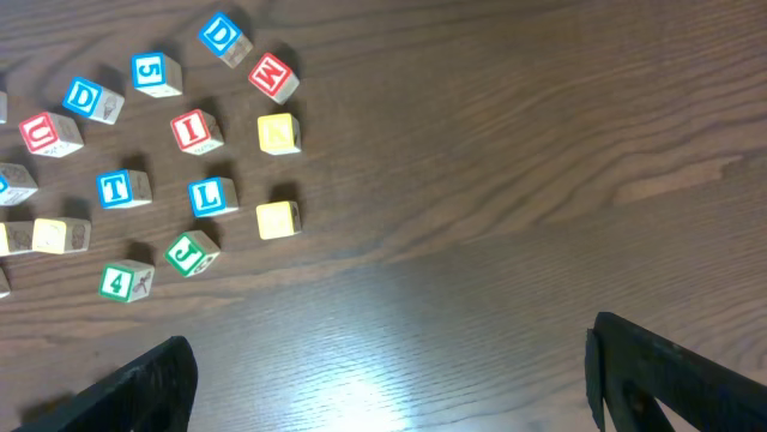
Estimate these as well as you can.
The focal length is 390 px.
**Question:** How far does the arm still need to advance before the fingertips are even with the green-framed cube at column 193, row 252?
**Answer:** about 232 mm

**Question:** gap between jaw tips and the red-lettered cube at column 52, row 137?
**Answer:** about 411 mm

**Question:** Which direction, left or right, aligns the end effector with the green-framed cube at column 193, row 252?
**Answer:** left

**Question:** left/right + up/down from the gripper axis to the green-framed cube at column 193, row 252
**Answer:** left 170 mm, down 106 mm

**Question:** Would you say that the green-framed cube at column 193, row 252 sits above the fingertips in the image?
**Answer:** yes

